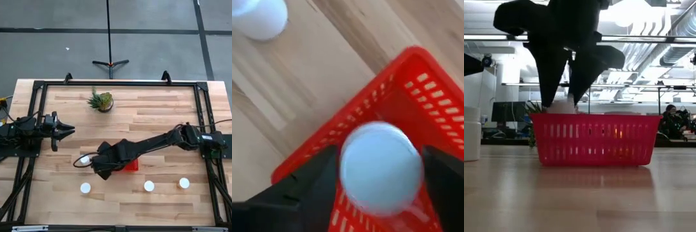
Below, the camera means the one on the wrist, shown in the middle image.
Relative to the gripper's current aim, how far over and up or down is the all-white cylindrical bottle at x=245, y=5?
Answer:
75 millimeters to the left / 68 millimeters up
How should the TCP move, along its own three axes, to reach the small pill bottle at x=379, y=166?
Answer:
2 millimeters to the left / 0 millimeters down / 11 millimeters back
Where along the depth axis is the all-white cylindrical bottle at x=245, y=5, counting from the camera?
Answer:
125 millimeters
